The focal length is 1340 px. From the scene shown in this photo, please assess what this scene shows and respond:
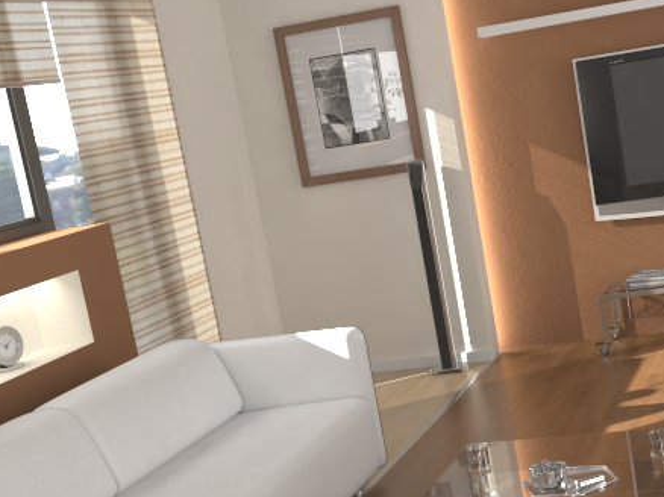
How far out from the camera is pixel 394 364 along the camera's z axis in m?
7.66

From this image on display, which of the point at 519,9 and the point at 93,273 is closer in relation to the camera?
the point at 93,273

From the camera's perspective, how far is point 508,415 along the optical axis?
244 inches

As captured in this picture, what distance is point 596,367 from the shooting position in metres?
6.82

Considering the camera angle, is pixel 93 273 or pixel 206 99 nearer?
pixel 93 273

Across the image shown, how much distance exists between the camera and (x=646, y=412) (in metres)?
5.79

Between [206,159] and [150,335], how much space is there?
48.5 inches

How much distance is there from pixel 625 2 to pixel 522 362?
1.97 m

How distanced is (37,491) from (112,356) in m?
1.70

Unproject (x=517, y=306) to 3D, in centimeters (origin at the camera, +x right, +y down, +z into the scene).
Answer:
(106, 33, 763)

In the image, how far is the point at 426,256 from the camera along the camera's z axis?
726 centimetres

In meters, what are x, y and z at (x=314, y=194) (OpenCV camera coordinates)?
(-0.09, -0.30, 7.68)

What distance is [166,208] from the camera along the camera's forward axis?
6.76 meters

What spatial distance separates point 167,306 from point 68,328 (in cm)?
83

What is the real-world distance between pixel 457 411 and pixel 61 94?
2397 millimetres

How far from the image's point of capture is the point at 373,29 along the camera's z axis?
7.39 metres

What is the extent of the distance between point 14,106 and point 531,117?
111 inches

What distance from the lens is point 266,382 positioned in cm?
560

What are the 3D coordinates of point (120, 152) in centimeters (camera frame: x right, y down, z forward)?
(-98, -44, 643)

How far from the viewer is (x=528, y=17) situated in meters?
7.34
